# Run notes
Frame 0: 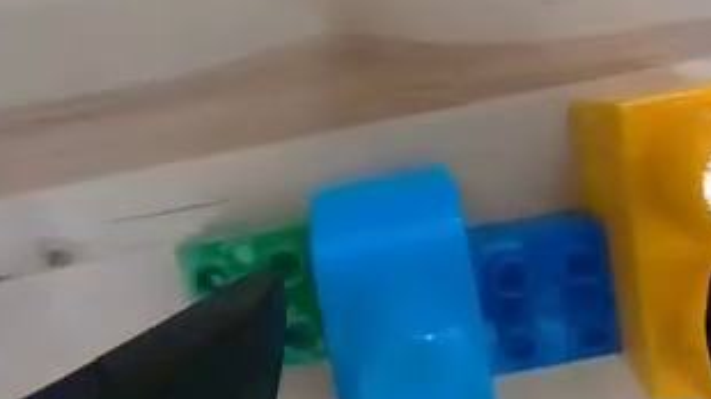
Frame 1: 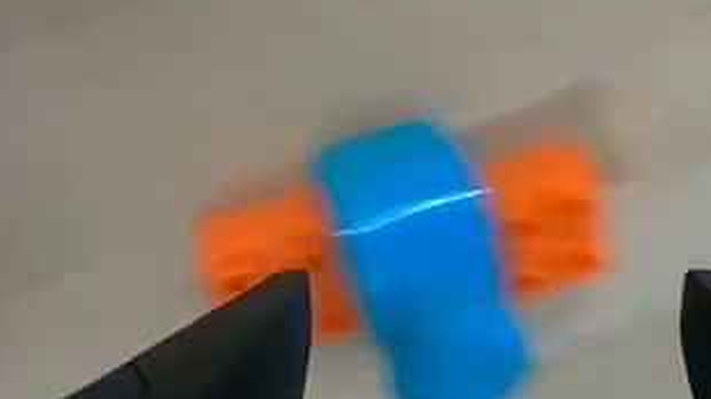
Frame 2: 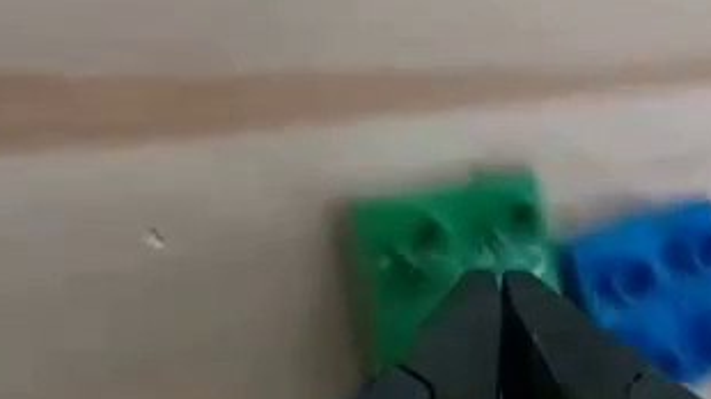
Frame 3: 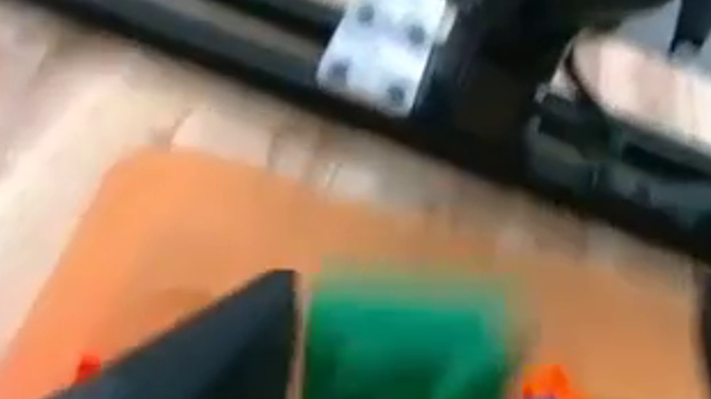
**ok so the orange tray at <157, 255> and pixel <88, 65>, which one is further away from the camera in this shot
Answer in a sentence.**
That's pixel <88, 65>.

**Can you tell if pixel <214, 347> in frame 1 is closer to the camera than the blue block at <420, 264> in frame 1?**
yes

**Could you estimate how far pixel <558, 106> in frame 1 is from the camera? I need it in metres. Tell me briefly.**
0.192m, roughly.

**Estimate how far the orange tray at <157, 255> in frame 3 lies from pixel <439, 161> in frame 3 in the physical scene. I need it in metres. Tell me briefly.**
About 0.153m.

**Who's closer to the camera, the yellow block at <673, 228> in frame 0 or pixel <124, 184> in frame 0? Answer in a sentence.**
The yellow block at <673, 228> in frame 0 is the nearer one.

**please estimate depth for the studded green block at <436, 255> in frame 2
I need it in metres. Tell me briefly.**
Roughly 0.125m.

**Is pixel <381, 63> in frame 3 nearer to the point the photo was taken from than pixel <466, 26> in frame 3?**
no

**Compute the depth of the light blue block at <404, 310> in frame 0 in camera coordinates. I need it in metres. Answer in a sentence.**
That's 0.144m.

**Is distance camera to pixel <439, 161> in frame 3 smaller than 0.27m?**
no

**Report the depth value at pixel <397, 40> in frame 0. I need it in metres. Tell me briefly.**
Approximately 0.182m.

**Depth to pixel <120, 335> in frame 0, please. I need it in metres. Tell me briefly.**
Looks like 0.199m.

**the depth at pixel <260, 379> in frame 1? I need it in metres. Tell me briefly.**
Close to 0.084m.

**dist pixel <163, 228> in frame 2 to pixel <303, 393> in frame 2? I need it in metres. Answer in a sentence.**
They're about 0.038m apart.

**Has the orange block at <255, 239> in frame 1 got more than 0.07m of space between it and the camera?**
yes

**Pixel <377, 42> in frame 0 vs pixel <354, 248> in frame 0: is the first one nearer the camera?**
no

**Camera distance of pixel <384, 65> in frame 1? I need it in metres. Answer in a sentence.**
The camera is 0.180m from pixel <384, 65> in frame 1.

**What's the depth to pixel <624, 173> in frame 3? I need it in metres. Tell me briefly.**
Approximately 0.392m.

